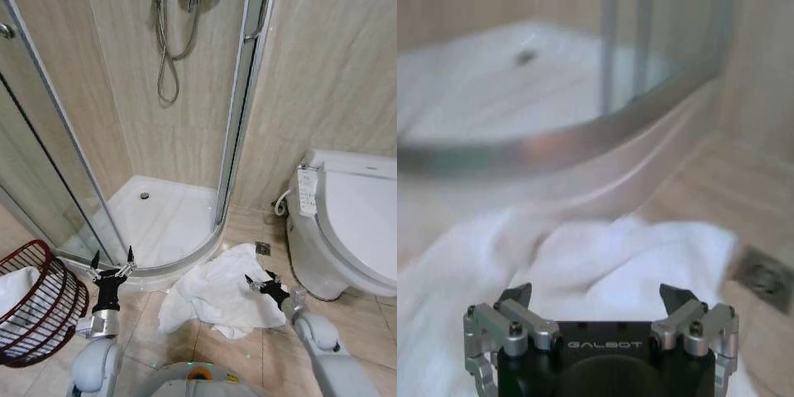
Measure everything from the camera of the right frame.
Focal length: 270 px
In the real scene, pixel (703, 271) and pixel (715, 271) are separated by 1.7 inches, point to point.
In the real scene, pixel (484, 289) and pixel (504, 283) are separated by 1.2 inches, point to point.
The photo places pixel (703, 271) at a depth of 18.4 inches.
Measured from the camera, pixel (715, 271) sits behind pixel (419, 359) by 6.6 inches.
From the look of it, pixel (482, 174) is 16.3 inches from the camera.
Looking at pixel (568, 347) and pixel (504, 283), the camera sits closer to pixel (568, 347).
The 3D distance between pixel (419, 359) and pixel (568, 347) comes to 12.0 inches.
